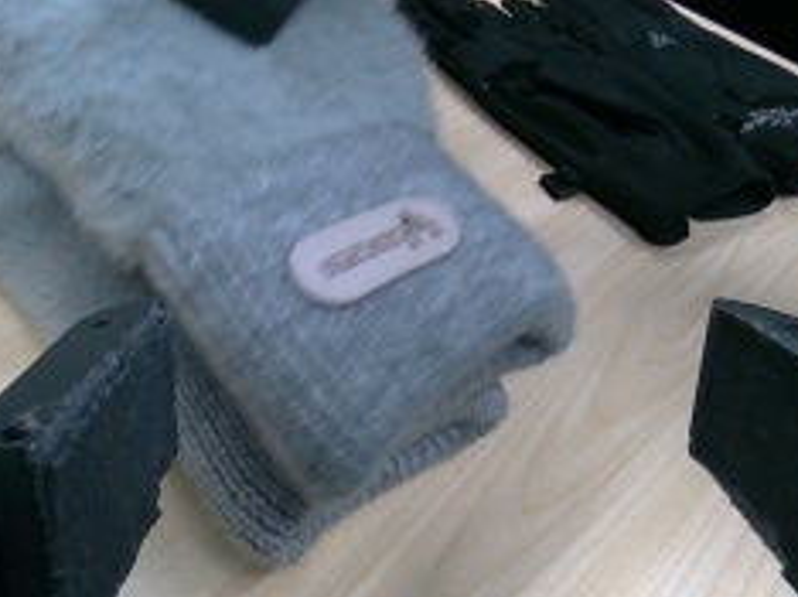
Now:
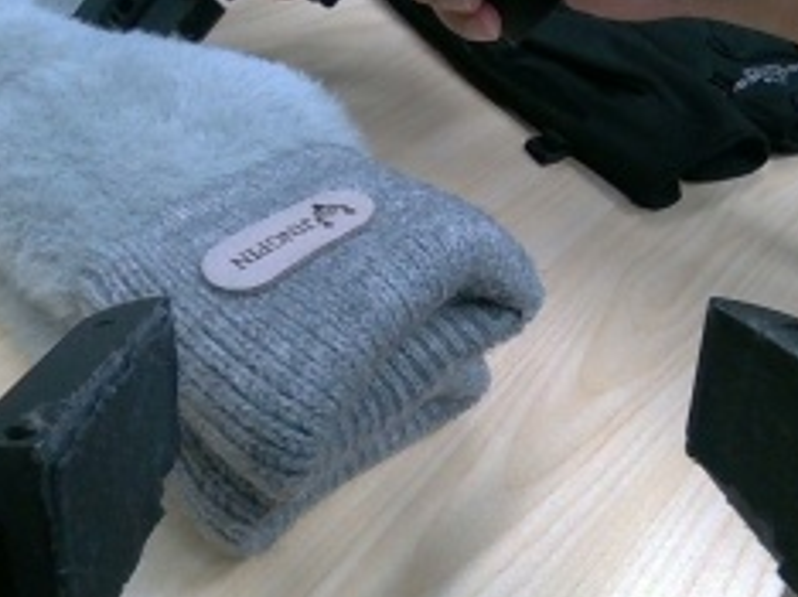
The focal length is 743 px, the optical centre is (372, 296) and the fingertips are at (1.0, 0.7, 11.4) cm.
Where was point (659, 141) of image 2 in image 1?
[669, 180]
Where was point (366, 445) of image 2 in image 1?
[390, 466]
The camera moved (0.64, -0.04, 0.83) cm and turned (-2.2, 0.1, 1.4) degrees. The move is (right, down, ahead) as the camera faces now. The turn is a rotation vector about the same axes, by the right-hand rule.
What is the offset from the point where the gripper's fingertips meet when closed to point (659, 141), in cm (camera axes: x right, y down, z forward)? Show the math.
Same point in image 1: (669, 180)
Lens distortion: small
Corrected for the turn = (669, 180) rotated by (2.2, -0.1, -1.4) degrees = (666, 143)
Disparity in x = 666 - 659 = 7 px, too small to triangulate
Estimated depth ~ 29.6 cm
Right of the camera = (x - centre x) * depth / focal length = (659 - 372) * 29.6 / 743 = 11.4 cm
Down from the camera = (y - centre y) * depth / focal length = (141 - 296) * 29.6 / 743 = -6.2 cm
From the fingertips = (right, down, depth) - fingertips = (11.4, -6.2, 29.6) - (1.0, 0.7, 11.4) = (10.4, -6.9, 18.2) cm
Between the fingers? no
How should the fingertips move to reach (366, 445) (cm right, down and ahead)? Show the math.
Same point in image 1: (390, 466)
Lens distortion: small
Corrected for the turn = (390, 466) rotated by (2.2, -0.1, -1.4) degrees = (392, 436)
Disparity in x = 392 - 366 = 26 px
Pixels from centre = 392 - 372 = 20 px
Depth = (focal length * move right - pixels from centre * move ahead) / disparity = (743 * 0.64 - 20 * 0.83) / 26 = (475.52 - 16.6) / 26 = 458.92 / 26 = 17.7 cm
Right of the camera = (x - centre x) * depth / focal length = (366 - 372) * 17.7 / 743 = -0.1 cm
Down from the camera = (y - centre y) * depth / focal length = (445 - 296) * 17.7 / 743 = 3.5 cm
From the fingertips = (right, down, depth) - fingertips = (-0.1, 3.5, 17.7) - (1.0, 0.7, 11.4) = (-1.1, 2.8, 6.3) cm
Between the fingers? no
